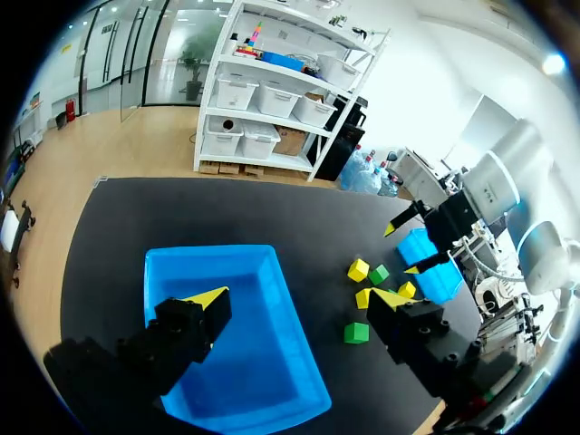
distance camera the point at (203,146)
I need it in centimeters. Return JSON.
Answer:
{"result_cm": 132.1}
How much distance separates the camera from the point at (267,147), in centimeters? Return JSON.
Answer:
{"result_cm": 145.5}
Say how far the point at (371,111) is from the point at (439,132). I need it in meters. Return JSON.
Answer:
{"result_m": 1.628}
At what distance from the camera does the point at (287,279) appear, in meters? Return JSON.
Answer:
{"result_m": 0.310}
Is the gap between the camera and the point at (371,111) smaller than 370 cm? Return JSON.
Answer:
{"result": true}
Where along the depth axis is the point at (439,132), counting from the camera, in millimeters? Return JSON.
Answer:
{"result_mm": 2420}
